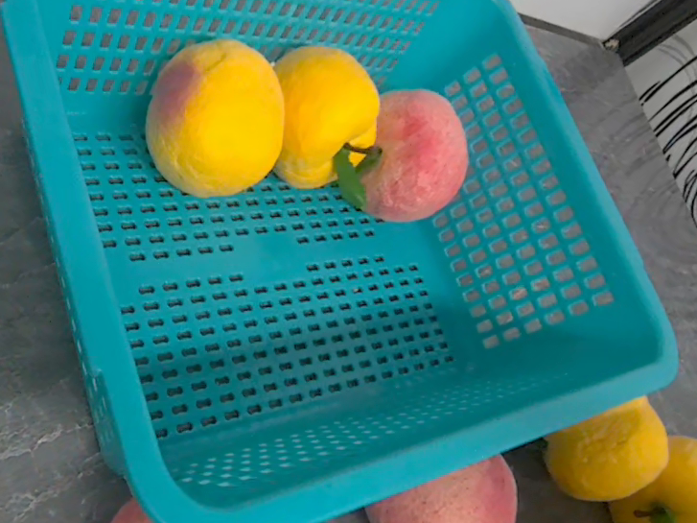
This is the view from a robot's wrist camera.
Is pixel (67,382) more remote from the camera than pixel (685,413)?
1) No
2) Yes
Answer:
1) No
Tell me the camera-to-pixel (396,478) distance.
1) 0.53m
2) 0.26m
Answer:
2) 0.26m
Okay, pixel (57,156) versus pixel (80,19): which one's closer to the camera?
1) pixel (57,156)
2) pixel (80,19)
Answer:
1) pixel (57,156)
